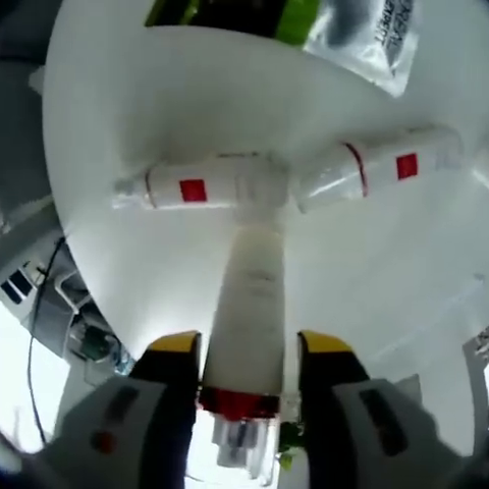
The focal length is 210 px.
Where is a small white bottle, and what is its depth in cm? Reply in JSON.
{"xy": [232, 178], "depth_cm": 11.3}
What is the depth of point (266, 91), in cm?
9.9
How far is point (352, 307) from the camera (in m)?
0.222
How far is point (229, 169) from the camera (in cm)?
11.2
